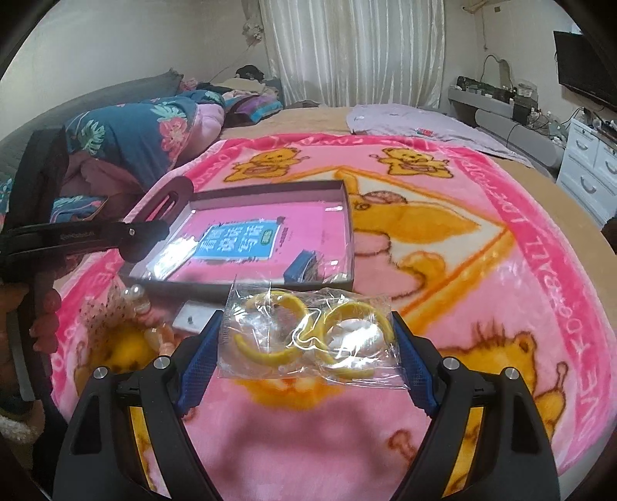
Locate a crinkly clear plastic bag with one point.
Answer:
[309,339]

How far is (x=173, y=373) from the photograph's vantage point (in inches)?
2.55

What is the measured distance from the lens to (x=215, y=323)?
0.324 feet

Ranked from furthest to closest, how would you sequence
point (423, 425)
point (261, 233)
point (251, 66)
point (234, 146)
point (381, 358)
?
point (251, 66) → point (234, 146) → point (261, 233) → point (423, 425) → point (381, 358)

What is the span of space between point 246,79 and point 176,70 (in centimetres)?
75.8

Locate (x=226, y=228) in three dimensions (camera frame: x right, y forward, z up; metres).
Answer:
(-0.124, 0.354, 0.039)

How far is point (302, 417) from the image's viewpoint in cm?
14.6

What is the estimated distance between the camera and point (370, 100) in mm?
2167

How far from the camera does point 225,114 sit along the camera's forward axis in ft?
3.683

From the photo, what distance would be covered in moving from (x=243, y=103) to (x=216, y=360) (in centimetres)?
144.3

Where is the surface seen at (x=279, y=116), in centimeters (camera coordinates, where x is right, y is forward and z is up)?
(-16.3, 127.3, 84.0)

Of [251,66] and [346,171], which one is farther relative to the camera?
[251,66]

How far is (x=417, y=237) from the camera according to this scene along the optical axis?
0.978 ft

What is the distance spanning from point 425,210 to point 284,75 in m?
2.628

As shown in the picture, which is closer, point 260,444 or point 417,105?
point 260,444

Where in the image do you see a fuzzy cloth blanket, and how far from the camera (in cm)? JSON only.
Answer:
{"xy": [482, 270], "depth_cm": 23.8}

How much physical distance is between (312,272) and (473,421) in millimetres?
206

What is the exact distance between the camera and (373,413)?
14.2 cm

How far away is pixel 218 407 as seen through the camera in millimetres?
152
